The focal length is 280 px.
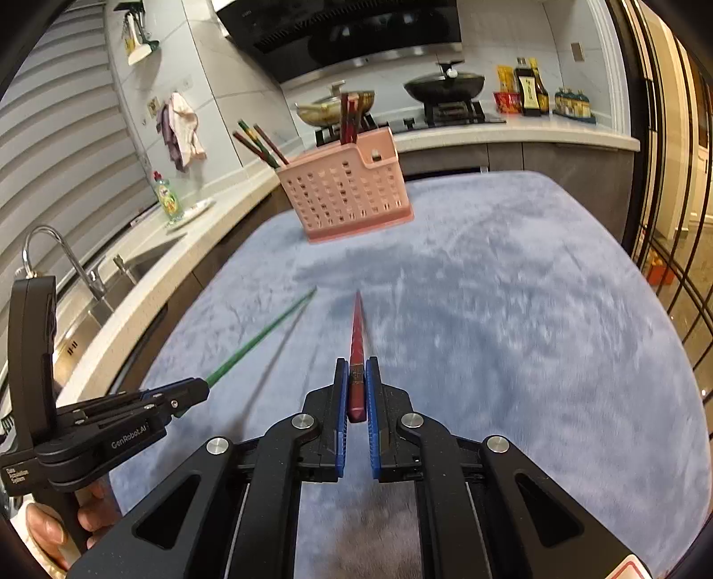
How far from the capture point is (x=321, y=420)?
0.08 meters

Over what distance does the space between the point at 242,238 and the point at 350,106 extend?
1.578 ft

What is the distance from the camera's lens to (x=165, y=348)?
0.37 metres

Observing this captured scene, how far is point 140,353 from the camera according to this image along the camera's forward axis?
367mm

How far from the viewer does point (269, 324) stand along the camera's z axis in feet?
1.09

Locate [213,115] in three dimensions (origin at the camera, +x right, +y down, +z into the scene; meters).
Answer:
(-0.509, -0.648, 0.711)

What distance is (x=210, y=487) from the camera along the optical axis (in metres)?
0.04

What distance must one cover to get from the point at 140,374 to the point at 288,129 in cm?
127.0

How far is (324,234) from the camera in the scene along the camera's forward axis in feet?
1.49

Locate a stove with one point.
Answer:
(475, 118)

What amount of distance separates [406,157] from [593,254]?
0.65 meters

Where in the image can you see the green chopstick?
[257, 340]

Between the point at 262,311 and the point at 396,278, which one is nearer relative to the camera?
the point at 396,278

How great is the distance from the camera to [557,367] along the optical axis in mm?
174

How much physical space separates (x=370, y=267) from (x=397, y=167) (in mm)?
160

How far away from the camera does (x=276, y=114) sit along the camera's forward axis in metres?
1.05

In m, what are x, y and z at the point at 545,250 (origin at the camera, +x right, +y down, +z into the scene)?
(0.227, -0.059, 0.276)

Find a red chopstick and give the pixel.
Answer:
[358,330]

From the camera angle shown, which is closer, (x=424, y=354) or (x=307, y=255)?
(x=424, y=354)

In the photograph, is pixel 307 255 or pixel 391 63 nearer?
pixel 307 255
